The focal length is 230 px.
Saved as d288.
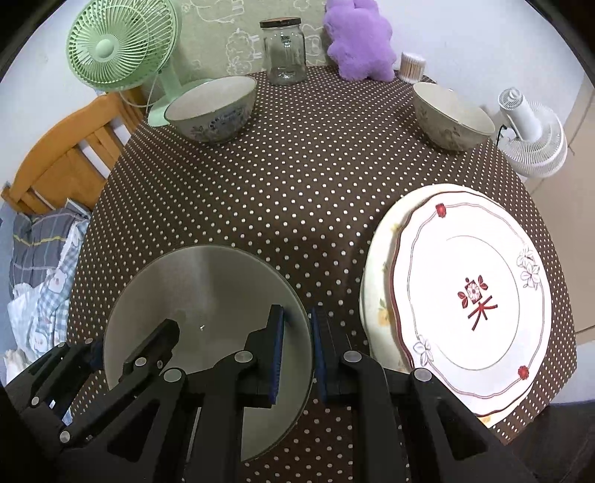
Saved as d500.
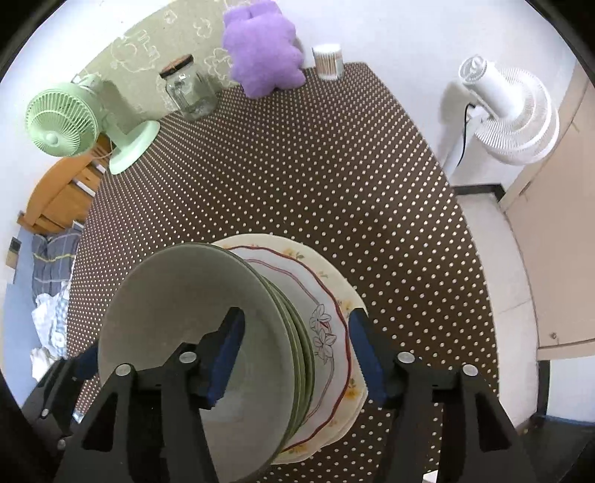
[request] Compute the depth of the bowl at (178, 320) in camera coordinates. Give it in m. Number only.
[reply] 0.129
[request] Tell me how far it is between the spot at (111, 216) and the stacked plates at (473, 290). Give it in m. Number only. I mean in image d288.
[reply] 0.417
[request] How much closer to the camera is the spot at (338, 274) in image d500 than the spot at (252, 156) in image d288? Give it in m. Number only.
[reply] 0.077
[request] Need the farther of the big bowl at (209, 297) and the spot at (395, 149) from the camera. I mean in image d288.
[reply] spot at (395, 149)
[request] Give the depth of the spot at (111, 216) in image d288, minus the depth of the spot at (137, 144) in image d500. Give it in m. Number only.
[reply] -0.150
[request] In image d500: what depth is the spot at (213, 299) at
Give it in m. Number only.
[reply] 0.124
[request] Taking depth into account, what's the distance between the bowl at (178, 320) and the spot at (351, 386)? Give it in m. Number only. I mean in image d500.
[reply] 0.127
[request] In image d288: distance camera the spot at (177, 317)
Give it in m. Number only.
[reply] 0.138
